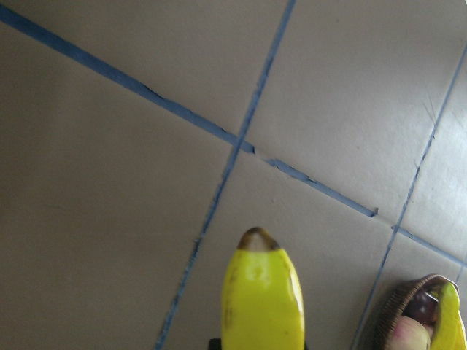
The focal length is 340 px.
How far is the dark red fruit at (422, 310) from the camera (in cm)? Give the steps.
Actual size ≈ 5.2 cm
Edges: (417, 320), (430, 295)
Size in the image = √((430 − 417)² + (320 − 295)²) = 28 px
Distance = focal length × actual size ÷ size in the image = 340 × 5.2 ÷ 28 = 63.1 cm
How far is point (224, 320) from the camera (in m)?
0.140
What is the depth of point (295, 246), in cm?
44.9
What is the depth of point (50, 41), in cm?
24.3
